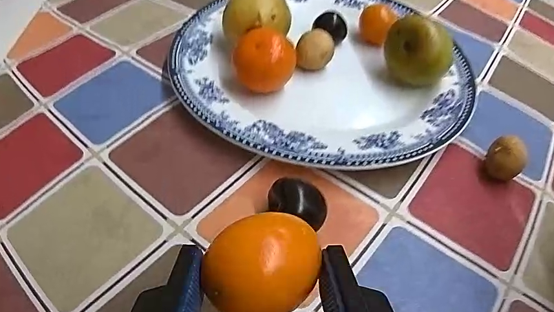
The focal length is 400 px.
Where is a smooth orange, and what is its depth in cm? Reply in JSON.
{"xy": [260, 266], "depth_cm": 10.1}
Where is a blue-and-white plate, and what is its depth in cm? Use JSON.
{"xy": [346, 114], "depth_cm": 23.9}
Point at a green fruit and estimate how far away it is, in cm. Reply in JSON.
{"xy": [418, 47], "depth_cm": 23.3}
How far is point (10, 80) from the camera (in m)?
0.271
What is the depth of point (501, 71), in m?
0.285
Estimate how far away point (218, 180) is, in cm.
20.9
